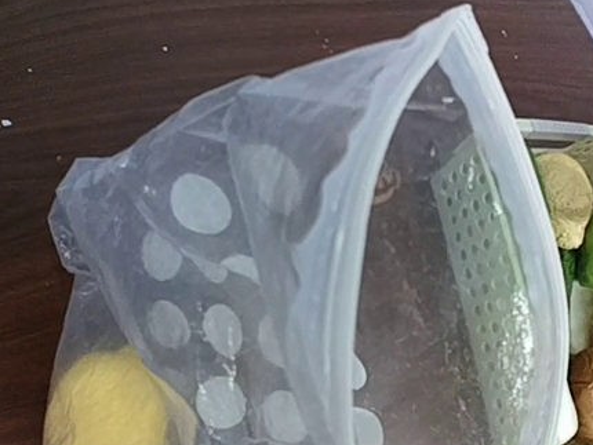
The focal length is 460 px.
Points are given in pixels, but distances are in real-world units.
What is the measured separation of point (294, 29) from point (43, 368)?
33.5cm

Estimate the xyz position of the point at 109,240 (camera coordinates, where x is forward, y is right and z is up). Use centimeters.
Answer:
(26.4, -11.2, -1.0)

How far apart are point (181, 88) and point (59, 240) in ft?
0.48

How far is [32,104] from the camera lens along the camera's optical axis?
305 mm

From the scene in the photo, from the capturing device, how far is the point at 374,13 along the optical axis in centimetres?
42.9

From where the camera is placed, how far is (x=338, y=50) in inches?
15.71

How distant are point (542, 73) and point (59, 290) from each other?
1.784 feet

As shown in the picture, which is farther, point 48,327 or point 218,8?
point 218,8

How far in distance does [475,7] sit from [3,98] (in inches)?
19.72

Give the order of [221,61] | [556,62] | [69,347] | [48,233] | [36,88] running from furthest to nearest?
[556,62], [221,61], [36,88], [48,233], [69,347]

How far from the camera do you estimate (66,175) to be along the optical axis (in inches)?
11.57

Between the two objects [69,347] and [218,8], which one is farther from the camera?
[218,8]

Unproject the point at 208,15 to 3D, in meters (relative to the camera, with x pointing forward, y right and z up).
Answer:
(0.371, -0.079, 0.178)

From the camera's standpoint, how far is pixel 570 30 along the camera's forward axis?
21.50 inches

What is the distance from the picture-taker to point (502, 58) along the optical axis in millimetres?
468

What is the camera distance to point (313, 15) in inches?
15.90

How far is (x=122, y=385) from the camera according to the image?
21.4 cm

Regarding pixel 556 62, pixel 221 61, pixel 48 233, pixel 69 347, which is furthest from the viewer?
pixel 556 62

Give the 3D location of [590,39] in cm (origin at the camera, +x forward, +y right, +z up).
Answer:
(56.1, 43.5, 28.2)

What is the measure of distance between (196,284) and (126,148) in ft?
0.41

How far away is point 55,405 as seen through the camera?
0.680 ft

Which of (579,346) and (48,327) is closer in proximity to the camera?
(48,327)

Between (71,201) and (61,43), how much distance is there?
0.14 m
